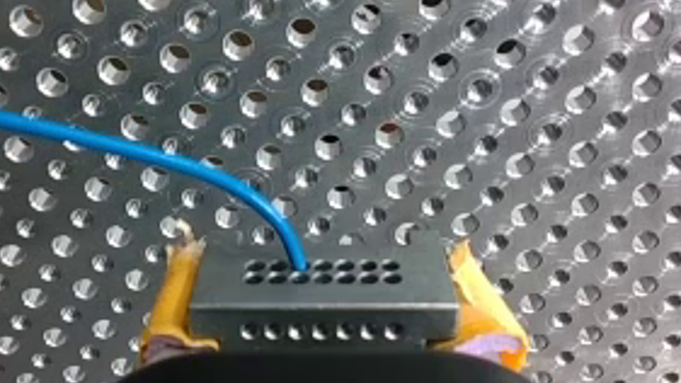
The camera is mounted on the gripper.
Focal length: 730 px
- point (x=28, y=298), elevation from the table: 0 millimetres
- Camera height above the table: 211 millimetres
